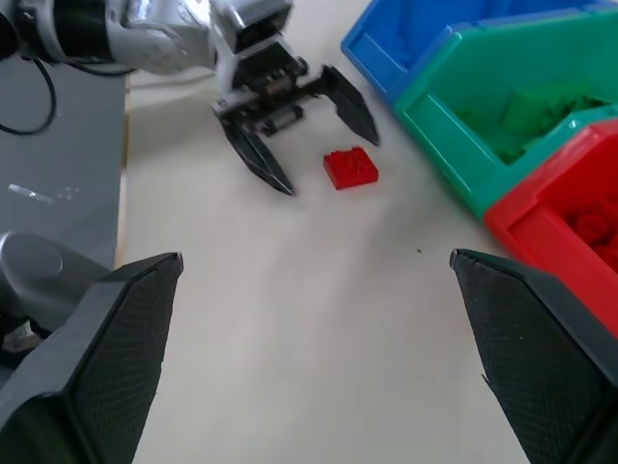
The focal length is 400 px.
lens-to-pixel (320, 254) distance: 25.2 centimetres
range to pixel (528, 379): 7.3 centimetres
pixel (70, 26) z-depth: 29.6 centimetres
